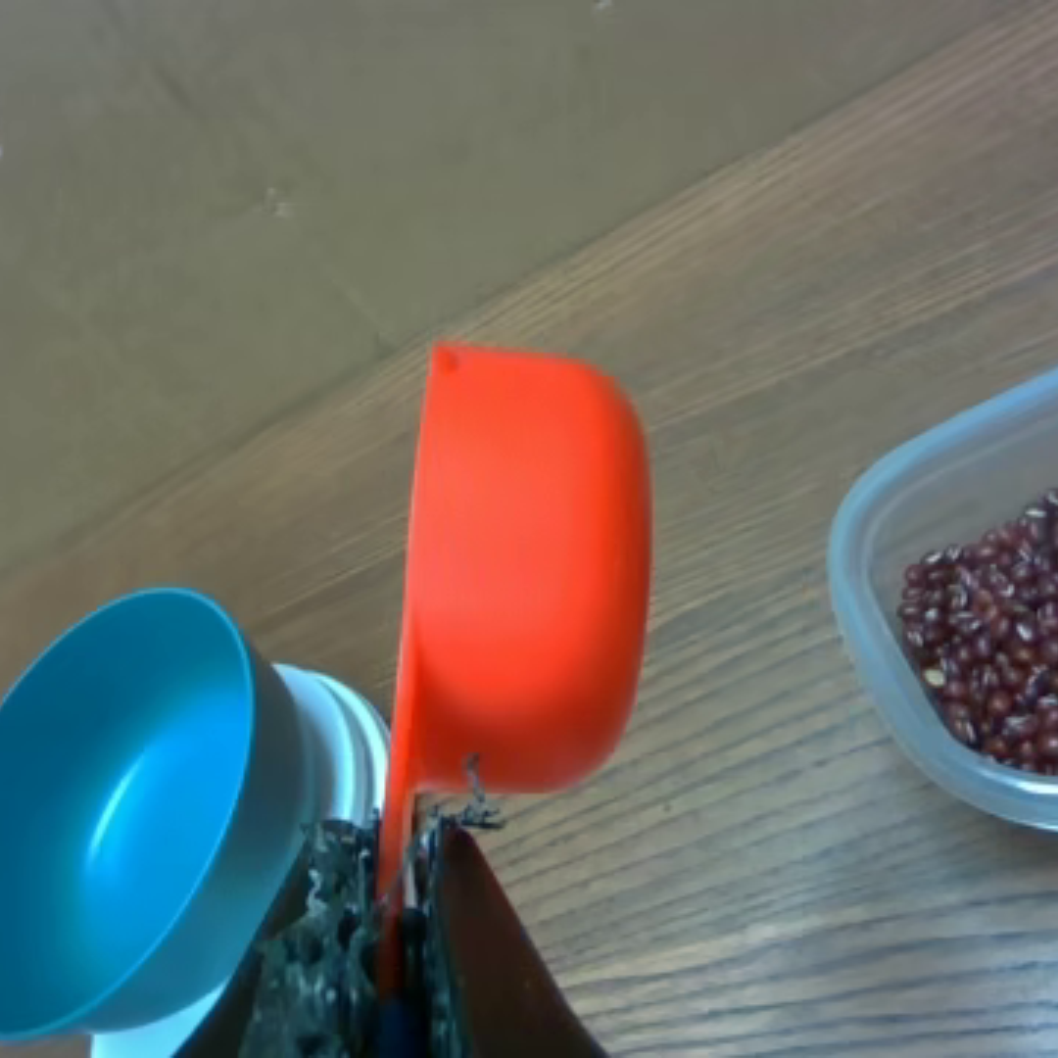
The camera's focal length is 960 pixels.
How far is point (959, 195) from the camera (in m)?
0.41
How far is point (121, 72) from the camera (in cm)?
46.2
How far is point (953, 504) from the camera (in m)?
0.28
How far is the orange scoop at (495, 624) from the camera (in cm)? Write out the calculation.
Real size ≈ 2.4 cm
Edges: (404, 616), (641, 638)
Size in pixels = √((641 − 404)² + (638 − 616)²) = 238 px
Depth = focal length × real size ÷ size in pixels = 960 × 2.4 ÷ 238 = 9.7 cm
